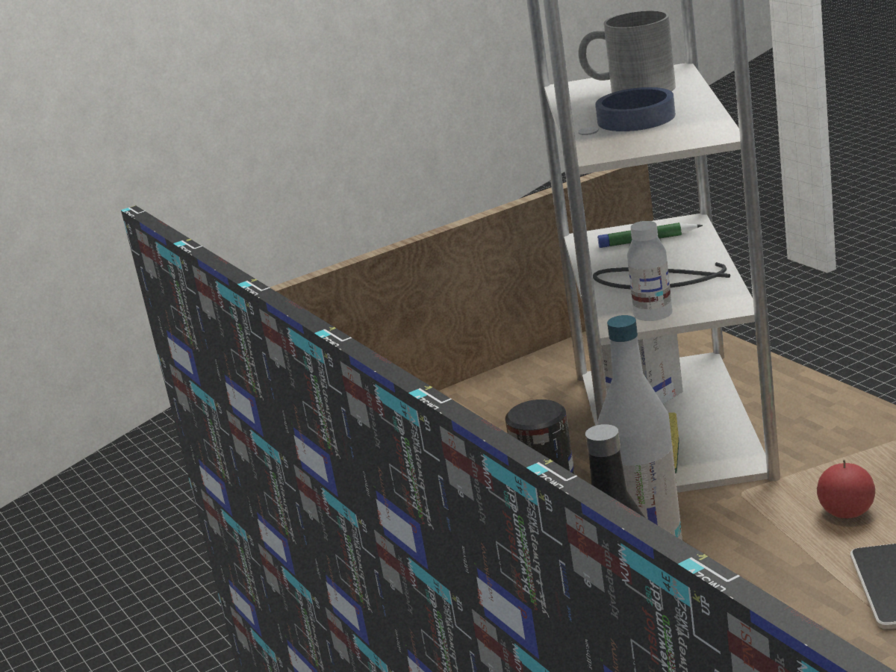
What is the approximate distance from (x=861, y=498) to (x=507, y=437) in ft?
2.157

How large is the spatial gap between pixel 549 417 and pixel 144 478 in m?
2.083

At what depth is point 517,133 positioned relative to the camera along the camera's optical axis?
511.1cm

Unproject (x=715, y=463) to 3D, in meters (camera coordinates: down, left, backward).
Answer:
(0.155, -0.327, -1.916)

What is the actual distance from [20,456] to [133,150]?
0.799 metres

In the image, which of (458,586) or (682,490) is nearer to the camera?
(458,586)

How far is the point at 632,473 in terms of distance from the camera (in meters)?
1.664

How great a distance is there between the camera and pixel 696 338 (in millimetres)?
2265

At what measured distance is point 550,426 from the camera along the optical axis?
1864 millimetres

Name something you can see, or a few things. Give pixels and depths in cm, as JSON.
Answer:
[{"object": "bottle", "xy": [648, 273], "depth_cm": 179.5}, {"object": "marker", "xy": [661, 230], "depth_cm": 203.9}]

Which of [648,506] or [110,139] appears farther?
[110,139]

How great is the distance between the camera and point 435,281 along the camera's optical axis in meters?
2.185

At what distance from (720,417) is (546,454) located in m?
0.278

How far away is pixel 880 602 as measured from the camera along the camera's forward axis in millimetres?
1610

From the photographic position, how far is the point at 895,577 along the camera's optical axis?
5.400 feet

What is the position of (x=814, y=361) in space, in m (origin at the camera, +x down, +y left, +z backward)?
(0.060, -0.885, -3.782)

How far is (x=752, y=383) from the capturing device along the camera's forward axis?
211.2cm

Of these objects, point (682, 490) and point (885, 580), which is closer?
point (885, 580)
